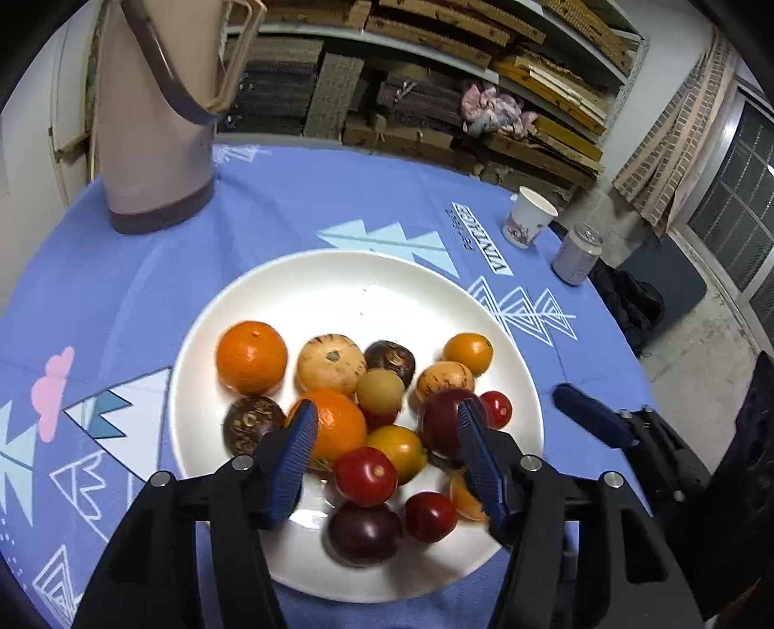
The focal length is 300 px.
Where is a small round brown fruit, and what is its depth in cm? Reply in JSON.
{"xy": [385, 354], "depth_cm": 20.3}
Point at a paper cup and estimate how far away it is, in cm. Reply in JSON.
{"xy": [533, 213], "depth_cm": 39.0}
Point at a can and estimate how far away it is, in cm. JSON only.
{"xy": [579, 252], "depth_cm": 37.7}
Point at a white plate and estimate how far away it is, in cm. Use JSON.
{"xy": [364, 295], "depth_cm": 25.9}
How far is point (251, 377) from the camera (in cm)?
15.6
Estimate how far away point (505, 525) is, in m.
0.060
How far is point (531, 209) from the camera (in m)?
0.387
